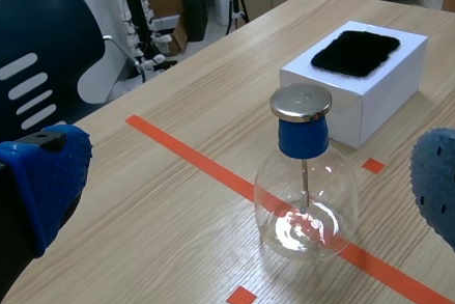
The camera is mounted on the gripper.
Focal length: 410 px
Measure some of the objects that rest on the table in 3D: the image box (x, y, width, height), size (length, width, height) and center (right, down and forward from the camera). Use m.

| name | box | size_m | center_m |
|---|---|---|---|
| clear glass jar | [254, 86, 104, 174] | [0.085, 0.058, 0.154] | [0.066, 0.030, 0.344] |

